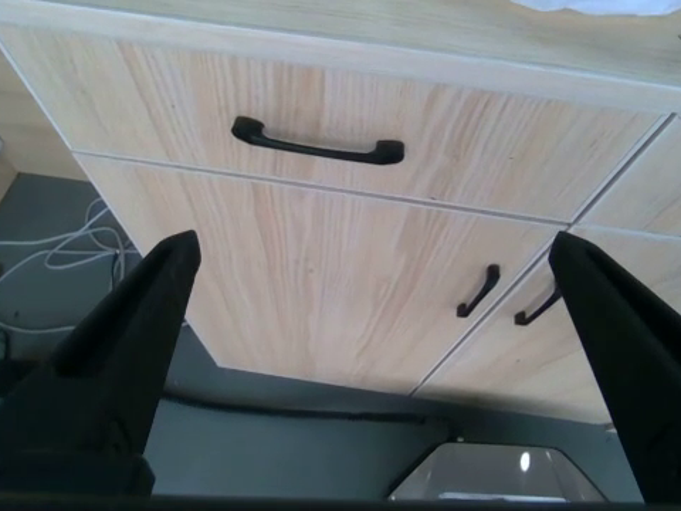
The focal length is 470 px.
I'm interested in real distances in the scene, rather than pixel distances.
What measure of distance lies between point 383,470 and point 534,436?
13.75 inches

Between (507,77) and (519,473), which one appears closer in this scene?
(507,77)

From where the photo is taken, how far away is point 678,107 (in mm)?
291

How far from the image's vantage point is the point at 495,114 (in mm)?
316

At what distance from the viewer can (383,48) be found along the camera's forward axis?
0.926 ft

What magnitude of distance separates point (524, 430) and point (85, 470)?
113.7 cm

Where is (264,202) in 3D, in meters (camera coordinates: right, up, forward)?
(-0.072, 0.050, 0.444)

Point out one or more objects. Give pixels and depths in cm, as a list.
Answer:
- drawer fronts (317, 284): 58.7 cm

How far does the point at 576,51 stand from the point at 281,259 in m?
0.354

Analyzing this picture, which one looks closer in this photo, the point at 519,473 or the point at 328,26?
the point at 328,26

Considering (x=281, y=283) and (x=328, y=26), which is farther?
(x=281, y=283)

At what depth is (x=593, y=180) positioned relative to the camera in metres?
0.360

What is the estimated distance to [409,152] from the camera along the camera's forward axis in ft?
1.179

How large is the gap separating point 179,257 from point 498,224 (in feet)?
1.189

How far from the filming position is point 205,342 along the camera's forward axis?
859mm

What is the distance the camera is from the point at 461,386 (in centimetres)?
91.8

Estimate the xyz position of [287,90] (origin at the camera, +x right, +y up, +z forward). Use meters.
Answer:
(-0.036, 0.113, 0.322)

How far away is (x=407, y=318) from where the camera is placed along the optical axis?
0.645 meters
